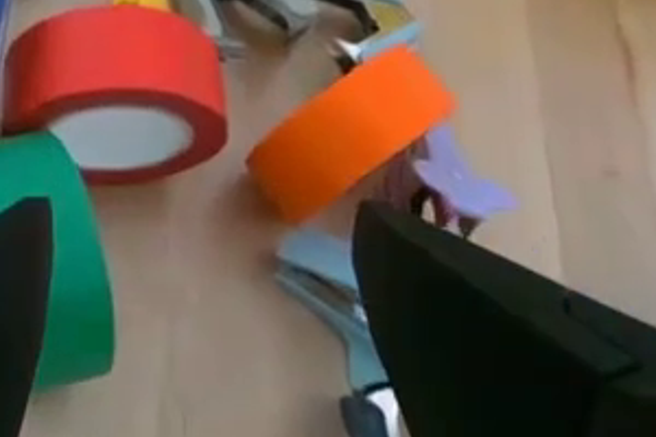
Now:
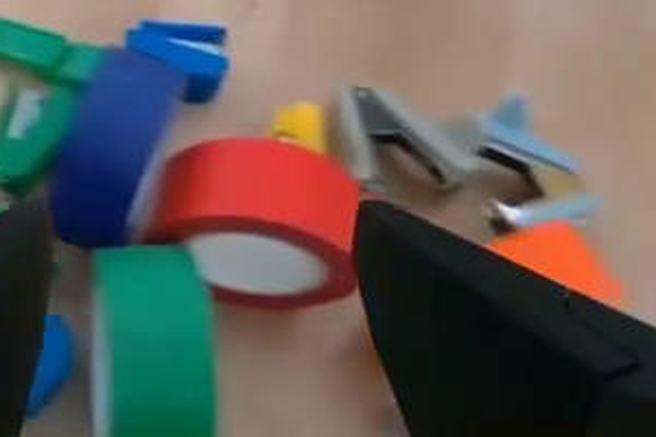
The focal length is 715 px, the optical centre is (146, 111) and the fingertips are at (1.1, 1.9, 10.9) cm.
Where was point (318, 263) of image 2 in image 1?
[184, 125]
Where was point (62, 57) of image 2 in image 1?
out of view
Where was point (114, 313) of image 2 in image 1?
out of view
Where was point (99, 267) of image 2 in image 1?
out of view
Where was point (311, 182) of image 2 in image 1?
[166, 44]
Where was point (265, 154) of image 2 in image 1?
[116, 21]
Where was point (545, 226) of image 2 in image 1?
[389, 52]
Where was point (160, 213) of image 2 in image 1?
[12, 101]
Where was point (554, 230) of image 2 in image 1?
[397, 55]
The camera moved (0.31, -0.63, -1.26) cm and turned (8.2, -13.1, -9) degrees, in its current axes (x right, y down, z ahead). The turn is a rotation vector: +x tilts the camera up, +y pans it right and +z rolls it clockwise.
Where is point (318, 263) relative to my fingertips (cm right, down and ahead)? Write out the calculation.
In image 1: (184, 125)
Lens distortion: small
With the camera's turn undone = (184, 125) rotated by (-8.2, 13.1, 9) degrees = (343, 250)
Shift in x = 343 - 318 = 25 px
Pixels from centre = 343 - 146 = 197 px
Depth = (focal length · move right - pixels from centre · move ahead) / shift = (715 · 0.31 - 197 · (-1.26)) / 25 = (221.65 - (-248.22)) / 25 = 469.87 / 25 = 18.8 cm
Right of the camera = (x - centre x) · depth / focal length = (318 - 146) · 18.8 / 715 = 4.5 cm
Down from the camera = (y - centre y) · depth / focal length = (263 - 111) · 18.8 / 715 = 4.0 cm
From the fingertips = (right, down, depth) - fingertips = (4.5, 4.0, 18.8) - (1.1, 1.9, 10.9) = (3.4, 2.1, 7.9) cm
Between the fingers? no
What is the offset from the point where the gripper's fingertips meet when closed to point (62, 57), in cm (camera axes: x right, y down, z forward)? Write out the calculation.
In image 1: out of view, so can't triangulate
Estimated depth ≈ 25.7 cm
Right of the camera = (x - centre x) · depth / focal length = (62 - 146) · 25.7 / 715 = -3.0 cm
Down from the camera = (y - centre y) · depth / focal length = (57 - 111) · 25.7 / 715 = -1.9 cm
From the fingertips = (right, down, depth) - fingertips = (-3.0, -1.9, 25.7) - (1.1, 1.9, 10.9) = (-4.1, -3.8, 14.8) cm
Between the fingers? no
